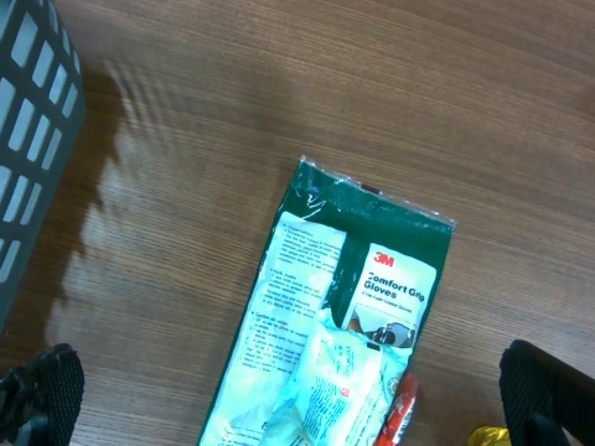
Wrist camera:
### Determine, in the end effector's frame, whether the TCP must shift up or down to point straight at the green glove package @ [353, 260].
down

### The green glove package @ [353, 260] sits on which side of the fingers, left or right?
right

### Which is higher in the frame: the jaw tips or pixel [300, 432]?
the jaw tips

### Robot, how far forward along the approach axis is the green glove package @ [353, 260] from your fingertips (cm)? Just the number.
18.7

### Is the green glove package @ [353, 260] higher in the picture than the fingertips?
yes

